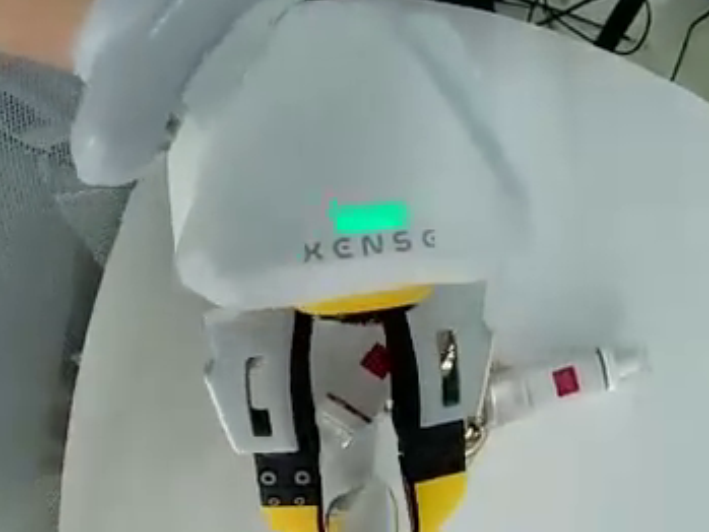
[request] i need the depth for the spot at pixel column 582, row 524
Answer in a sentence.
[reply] The distance from the camera to the spot at pixel column 582, row 524 is 208 mm.
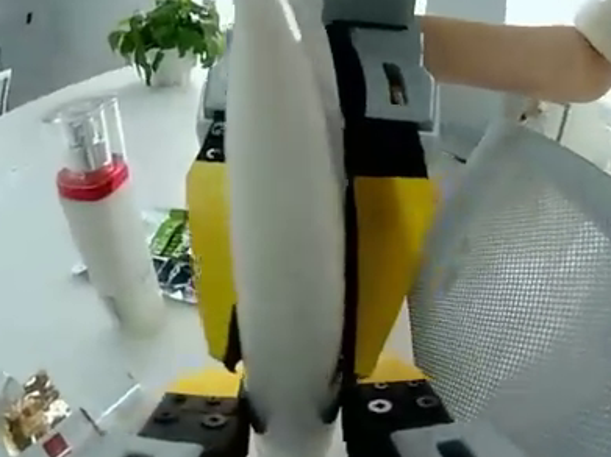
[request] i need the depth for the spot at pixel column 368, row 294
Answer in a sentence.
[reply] The distance from the camera to the spot at pixel column 368, row 294 is 67 mm.
